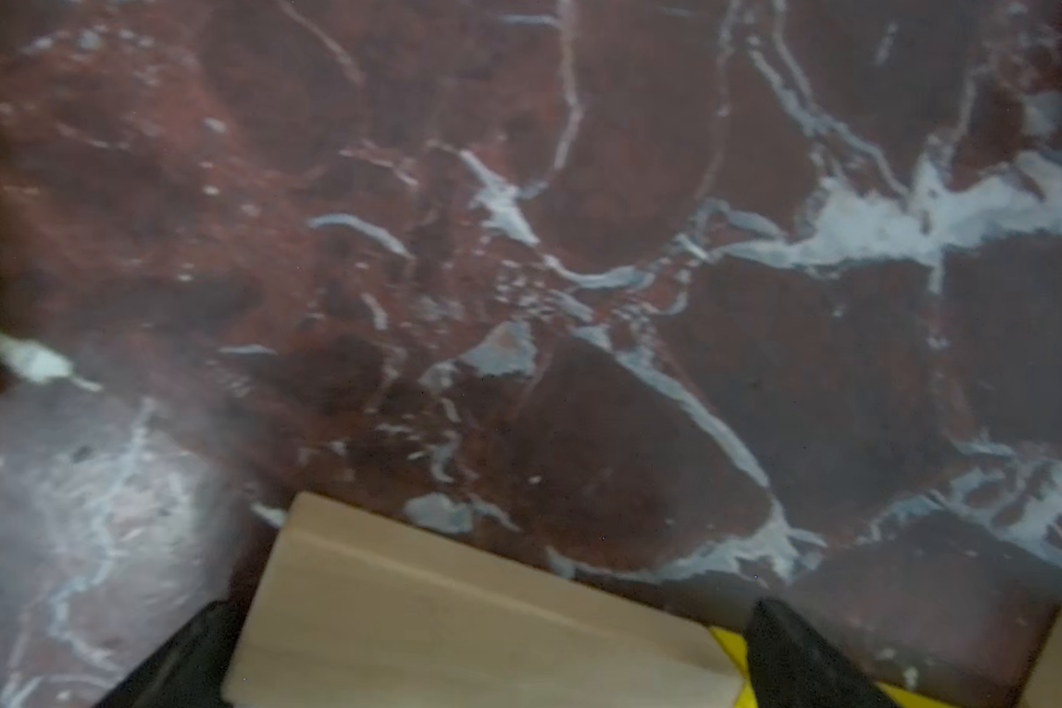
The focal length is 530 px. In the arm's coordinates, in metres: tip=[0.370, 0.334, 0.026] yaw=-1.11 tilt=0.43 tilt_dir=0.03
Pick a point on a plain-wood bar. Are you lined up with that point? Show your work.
Plain-wood bar: pixel (478, 670)
Where the gripper would land: (495, 625)
Offset right in the picture ≈ -0.004 m
Offset up in the picture ≈ -0.004 m
Picture right, in the arm's axes = (cos(yaw), sin(yaw)) = (cos(-1.11), sin(-1.11)) = (0.445, -0.896)
Picture up, in the arm's axes = (-sin(yaw), cos(yaw)) = (0.896, 0.445)
Move = offset right * picture right + offset up * picture up = -0.004 * (0.445, -0.896) + (-0.004) * (0.896, 0.445) = (-0.005, 0.002) m
New position = tip + move = (0.370, 0.334) + (-0.005, 0.002) = (0.365, 0.336) m
Length of the move = sqrt((-0.005)^2 + 0.002^2) = 0.005 m
Lined up (within 0.02 m)? 0.005 < 0.02, so yes
